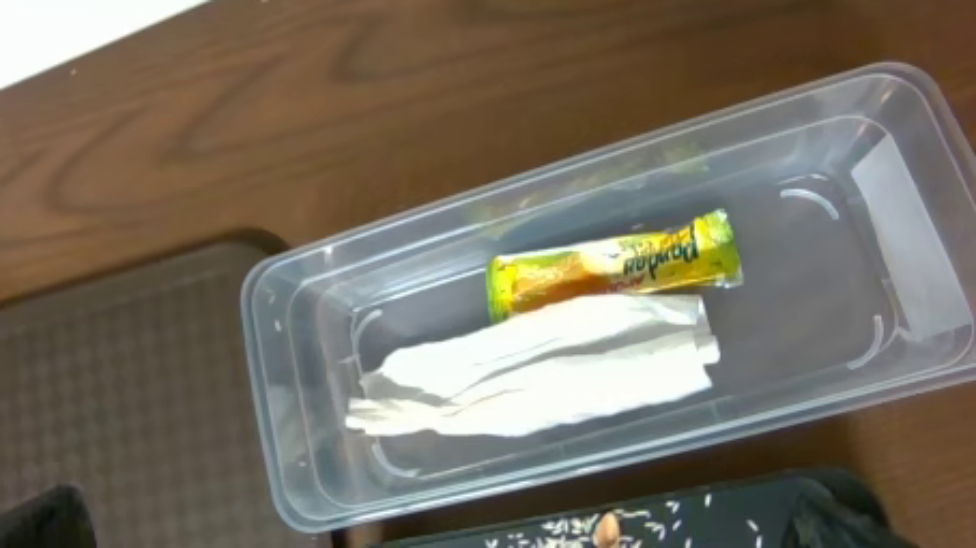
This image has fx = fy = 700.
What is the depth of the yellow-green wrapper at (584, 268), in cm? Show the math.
Real span ~ 13.0 cm
Edges: (489, 283), (736, 245)
Span in pixels = sqrt((736 - 489)**2 + (283 - 245)**2) = 250 px
Distance from the camera = focal length * real span / span in pixels = 700 * 13.0 / 250 = 36.4 cm
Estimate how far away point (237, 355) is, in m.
0.452
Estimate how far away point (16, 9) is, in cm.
47.5
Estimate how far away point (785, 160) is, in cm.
35.9
